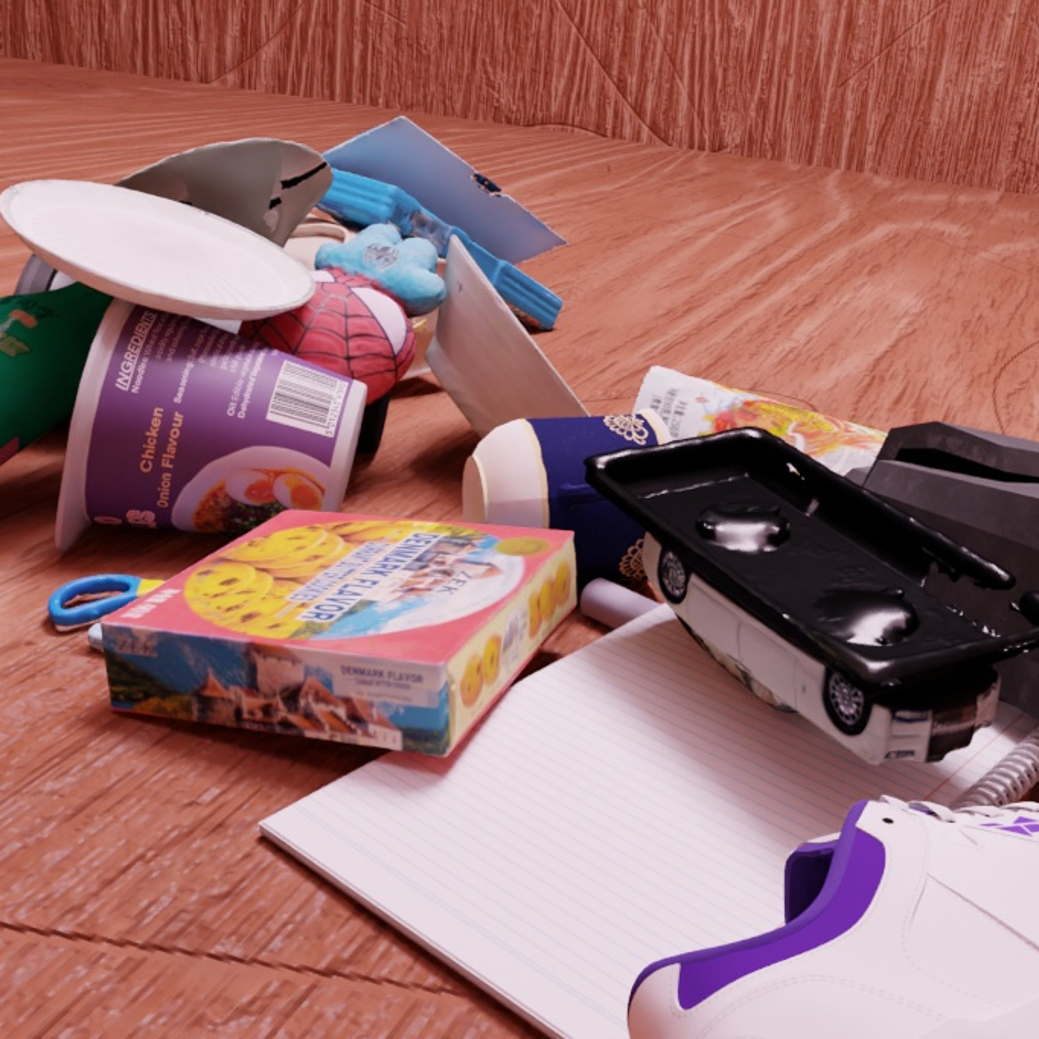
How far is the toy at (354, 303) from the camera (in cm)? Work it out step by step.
Edges: (391, 225), (316, 365)
Actual size across the view ~ 8.8 cm
Size in the image = sqrt((391 - 316)**2 + (365 - 225)**2) = 159 px
Focal length ~ 1400 px
Distance from the camera = focal length * actual size / size in the image = 1400 * 8.8 / 159 = 77.5 cm
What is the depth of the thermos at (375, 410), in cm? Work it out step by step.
Edges: (14, 289), (386, 427)
Actual size across the view ~ 23.4 cm
Size in the image = sqrt((386 - 14)**2 + (427 - 289)**2) = 397 px
Distance from the camera = focal length * actual size / size in the image = 1400 * 23.4 / 397 = 82.5 cm
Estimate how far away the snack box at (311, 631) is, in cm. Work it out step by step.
Edges: (110, 616), (539, 649)
Actual size across the view ~ 17.5 cm
Size in the image = sqrt((539 - 110)**2 + (649 - 616)**2) = 430 px
Distance from the camera = focal length * actual size / size in the image = 1400 * 17.5 / 430 = 57.0 cm
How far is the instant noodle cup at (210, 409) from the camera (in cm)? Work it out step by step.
Edges: (70, 421), (362, 421)
Actual size across the view ~ 14.4 cm
Size in the image = 362 - 70 = 292 px
Distance from the camera = focal length * actual size / size in the image = 1400 * 14.4 / 292 = 69.0 cm
